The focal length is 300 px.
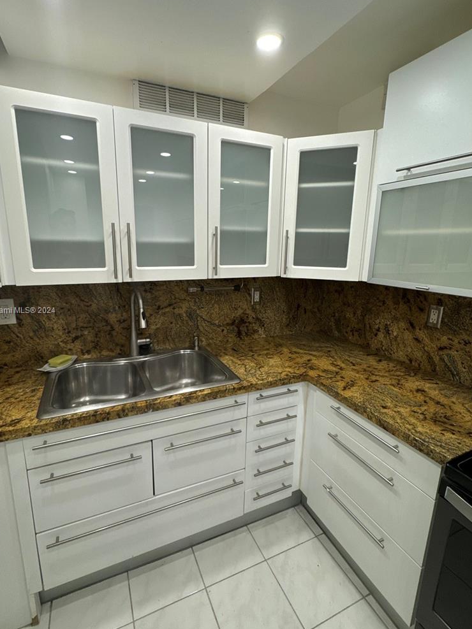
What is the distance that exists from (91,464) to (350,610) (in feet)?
4.20

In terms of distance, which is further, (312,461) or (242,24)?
(312,461)

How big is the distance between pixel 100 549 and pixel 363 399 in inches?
52.4

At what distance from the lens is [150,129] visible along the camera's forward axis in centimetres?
136

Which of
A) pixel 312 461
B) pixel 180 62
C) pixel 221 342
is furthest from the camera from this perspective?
pixel 221 342

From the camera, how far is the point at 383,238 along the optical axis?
1.50 m

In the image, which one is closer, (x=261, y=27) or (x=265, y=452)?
(x=261, y=27)

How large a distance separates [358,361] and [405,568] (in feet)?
3.05

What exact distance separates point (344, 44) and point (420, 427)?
1745 millimetres

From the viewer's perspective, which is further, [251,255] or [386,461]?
[251,255]

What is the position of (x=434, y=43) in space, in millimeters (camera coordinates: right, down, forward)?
(937, -1287, 1428)

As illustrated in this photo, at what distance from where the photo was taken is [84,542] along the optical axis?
1257 millimetres

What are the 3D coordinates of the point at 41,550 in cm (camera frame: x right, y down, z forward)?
(-78, 95, 118)

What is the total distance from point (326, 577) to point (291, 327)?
143 centimetres

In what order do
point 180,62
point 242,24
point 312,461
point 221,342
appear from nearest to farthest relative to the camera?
point 242,24, point 180,62, point 312,461, point 221,342

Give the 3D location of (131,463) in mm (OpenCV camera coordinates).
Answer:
(-458, 648, 1281)

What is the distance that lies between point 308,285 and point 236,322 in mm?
644

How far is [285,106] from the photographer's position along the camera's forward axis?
6.42 feet

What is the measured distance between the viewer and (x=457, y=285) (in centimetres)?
120

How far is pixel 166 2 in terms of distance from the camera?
99 cm

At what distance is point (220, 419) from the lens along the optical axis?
4.70 ft

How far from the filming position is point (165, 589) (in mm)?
1362

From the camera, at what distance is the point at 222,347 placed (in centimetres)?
195
